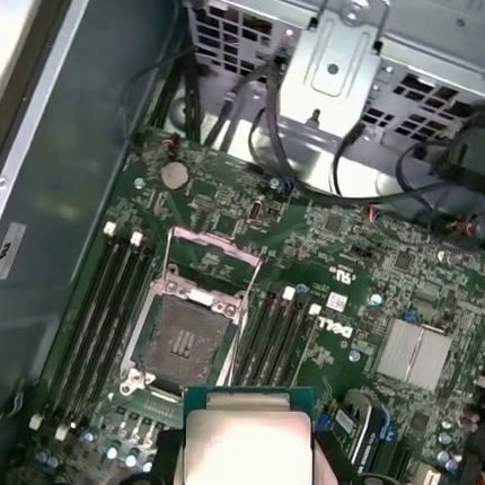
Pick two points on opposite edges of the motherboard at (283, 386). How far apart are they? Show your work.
Real size: about 30.4 cm
Edges: (69, 308), (461, 452)
Size in pixels = sqrt((461 - 69)^2 + (452 - 308)^2) = 418 px
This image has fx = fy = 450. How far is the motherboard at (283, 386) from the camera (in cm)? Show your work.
Depth = focal length * real size / size in pixels = 450 * 30.4 / 418 = 32.7 cm
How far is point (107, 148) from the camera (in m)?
0.298
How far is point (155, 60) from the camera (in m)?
0.327
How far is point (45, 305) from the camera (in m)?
0.299
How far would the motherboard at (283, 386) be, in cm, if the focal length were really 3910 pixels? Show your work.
Depth = focal length * real size / size in pixels = 3910 * 30.4 / 418 = 284.4 cm
